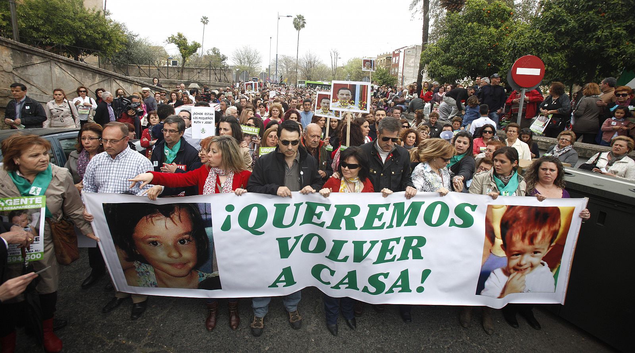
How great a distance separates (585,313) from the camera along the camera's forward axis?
333 cm

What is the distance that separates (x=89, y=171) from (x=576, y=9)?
35.4 ft

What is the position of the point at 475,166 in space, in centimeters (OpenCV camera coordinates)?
(229, -14, 486)

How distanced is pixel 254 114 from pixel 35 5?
2227cm

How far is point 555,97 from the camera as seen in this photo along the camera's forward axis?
8117 millimetres

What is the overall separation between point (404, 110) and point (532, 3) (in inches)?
714

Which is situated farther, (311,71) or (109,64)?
(311,71)

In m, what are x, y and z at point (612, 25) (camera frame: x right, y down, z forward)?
(6.71, -3.42, 7.62)

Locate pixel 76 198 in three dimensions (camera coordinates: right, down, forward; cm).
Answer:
(-228, 21, 317)

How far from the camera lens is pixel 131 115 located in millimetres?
8844

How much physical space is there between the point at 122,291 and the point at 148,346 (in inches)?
30.5

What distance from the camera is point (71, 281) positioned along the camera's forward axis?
4047 millimetres

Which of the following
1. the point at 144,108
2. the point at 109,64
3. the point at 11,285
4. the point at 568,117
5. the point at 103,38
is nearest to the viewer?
the point at 11,285

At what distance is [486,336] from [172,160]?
414 cm

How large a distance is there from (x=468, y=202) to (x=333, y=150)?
3.20m

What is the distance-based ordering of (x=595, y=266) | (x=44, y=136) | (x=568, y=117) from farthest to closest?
(x=568, y=117) > (x=44, y=136) > (x=595, y=266)

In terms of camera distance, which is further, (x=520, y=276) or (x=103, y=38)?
(x=103, y=38)

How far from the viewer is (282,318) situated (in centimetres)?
348

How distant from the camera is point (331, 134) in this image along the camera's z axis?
289 inches

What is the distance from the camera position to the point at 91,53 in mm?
23938

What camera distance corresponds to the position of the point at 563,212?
10.7ft

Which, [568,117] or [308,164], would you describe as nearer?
[308,164]

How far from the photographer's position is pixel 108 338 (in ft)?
10.3
